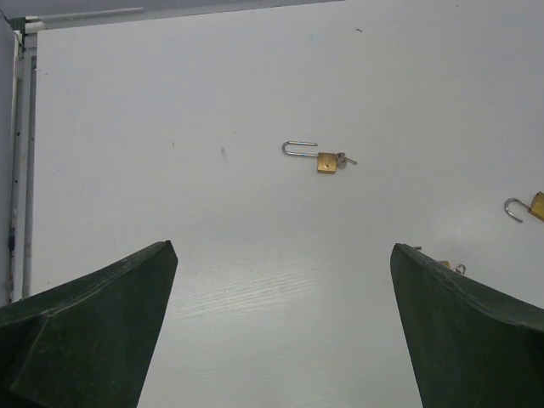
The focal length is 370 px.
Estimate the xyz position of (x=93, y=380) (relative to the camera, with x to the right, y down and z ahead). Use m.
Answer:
(-0.044, 0.044, 0.093)

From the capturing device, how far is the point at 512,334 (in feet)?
0.207

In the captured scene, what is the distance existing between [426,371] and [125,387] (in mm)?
90

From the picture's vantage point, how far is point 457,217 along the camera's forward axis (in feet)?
1.696

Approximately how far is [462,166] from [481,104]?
12.4 centimetres

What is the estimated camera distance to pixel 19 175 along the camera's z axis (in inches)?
21.63

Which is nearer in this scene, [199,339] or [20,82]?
[199,339]

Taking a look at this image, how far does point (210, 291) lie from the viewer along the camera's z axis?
48.2 cm

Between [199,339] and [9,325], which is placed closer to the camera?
[9,325]

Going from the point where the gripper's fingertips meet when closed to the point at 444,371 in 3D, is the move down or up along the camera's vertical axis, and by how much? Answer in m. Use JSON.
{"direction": "down", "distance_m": 0.026}

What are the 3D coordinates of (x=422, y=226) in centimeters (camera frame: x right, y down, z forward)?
(21.5, 3.2, 51.2)

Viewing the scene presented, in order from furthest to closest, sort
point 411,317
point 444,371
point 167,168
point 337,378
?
point 167,168 → point 337,378 → point 411,317 → point 444,371

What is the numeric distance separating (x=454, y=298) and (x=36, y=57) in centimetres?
71.3

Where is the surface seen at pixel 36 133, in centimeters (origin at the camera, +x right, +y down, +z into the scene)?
(-34.0, -10.2, 55.5)

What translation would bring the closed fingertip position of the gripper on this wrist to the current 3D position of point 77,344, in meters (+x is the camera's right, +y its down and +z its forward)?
(-0.050, 0.014, -0.062)

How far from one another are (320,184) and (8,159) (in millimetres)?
462

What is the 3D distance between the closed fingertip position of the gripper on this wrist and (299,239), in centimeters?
35.9

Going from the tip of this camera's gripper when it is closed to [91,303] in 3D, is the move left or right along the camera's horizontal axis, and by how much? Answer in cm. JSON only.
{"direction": "left", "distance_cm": 4.9}

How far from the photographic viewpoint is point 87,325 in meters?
0.091

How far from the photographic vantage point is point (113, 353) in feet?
0.339

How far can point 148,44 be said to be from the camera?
2.008ft

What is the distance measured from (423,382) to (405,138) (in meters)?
0.502

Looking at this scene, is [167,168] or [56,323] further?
[167,168]

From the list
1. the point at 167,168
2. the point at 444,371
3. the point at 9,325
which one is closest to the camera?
the point at 9,325

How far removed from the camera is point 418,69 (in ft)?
1.976

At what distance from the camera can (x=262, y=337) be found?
464mm

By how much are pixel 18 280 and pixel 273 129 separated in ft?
1.316
